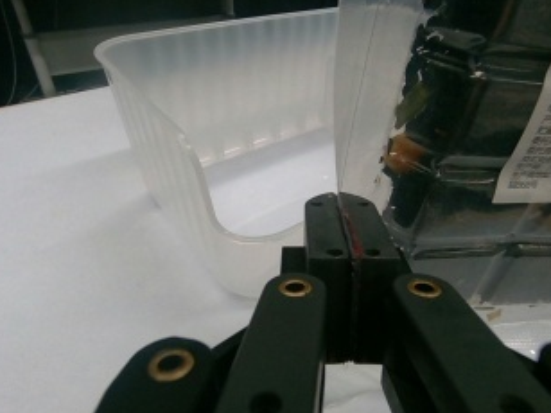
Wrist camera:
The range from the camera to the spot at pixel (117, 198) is 250 mm.
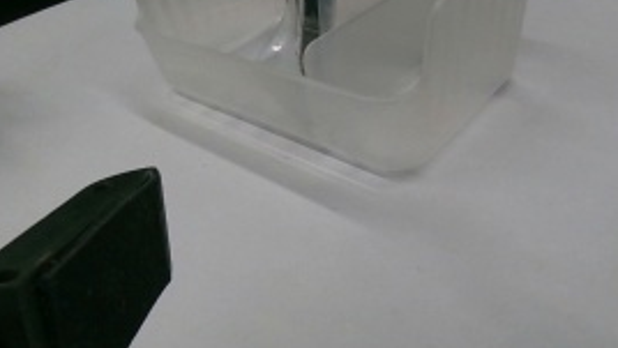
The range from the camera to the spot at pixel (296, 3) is 269 mm.
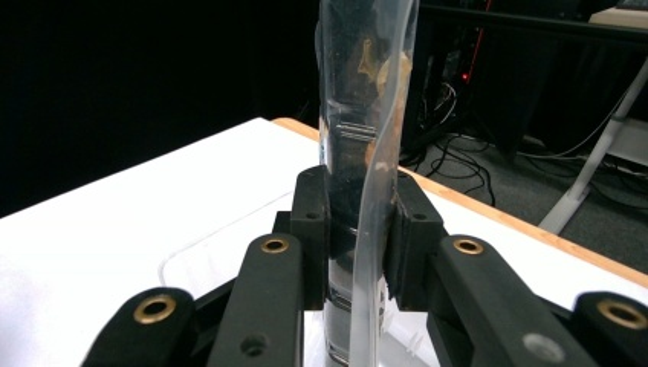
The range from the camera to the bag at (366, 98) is 75 mm.
